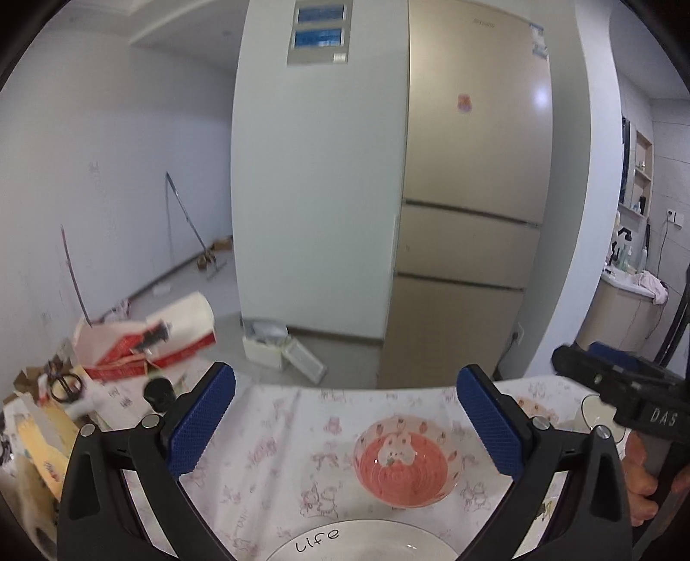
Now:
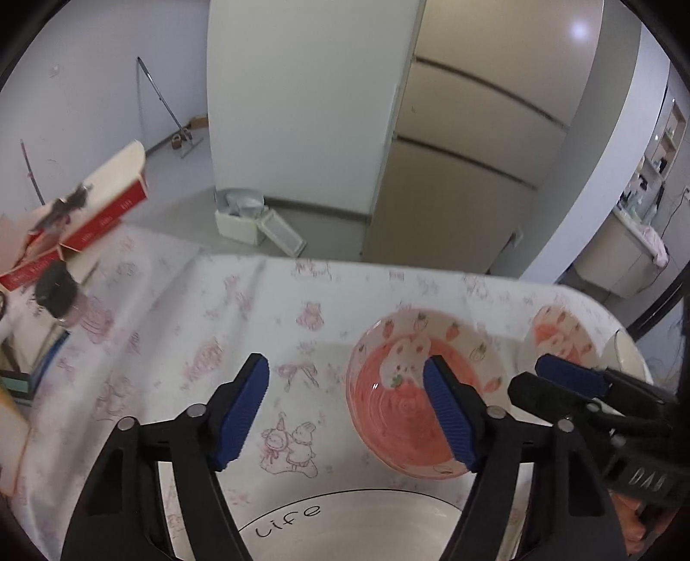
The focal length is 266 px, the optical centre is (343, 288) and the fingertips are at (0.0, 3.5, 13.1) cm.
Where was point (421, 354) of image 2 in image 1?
[405, 444]
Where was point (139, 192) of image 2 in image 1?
[211, 338]
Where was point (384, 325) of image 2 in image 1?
[376, 427]
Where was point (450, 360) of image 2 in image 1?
[425, 446]
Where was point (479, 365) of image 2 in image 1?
[443, 445]
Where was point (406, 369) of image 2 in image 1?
[396, 454]
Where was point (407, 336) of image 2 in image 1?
[393, 433]
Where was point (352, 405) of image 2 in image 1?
[359, 475]
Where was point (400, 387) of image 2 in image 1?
[392, 465]
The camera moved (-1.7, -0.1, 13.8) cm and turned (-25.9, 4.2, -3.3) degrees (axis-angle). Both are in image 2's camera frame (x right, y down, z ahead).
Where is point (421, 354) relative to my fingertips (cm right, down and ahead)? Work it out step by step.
Match in image 1: (405, 444)
Lens distortion: too large to triangulate
Estimated depth ~ 20.8 cm
Right of the camera ~ 6.4 cm
Down from the camera ~ 5.5 cm
Offset = (right, down, depth) - fingertips = (6.4, 5.5, 20.8) - (0.0, 3.5, 13.1) = (6.4, 2.0, 7.7) cm
Between the fingers? no
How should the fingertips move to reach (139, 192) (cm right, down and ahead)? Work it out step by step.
Match in image 1: (211, 338)
Lens distortion: too large to triangulate
Estimated depth ~ 19.3 cm
Right of the camera ~ -20.3 cm
Down from the camera ~ -9.5 cm
Offset = (right, down, depth) - fingertips = (-20.3, -9.5, 19.3) - (0.0, 3.5, 13.1) = (-20.3, -13.0, 6.2) cm
Between the fingers? no
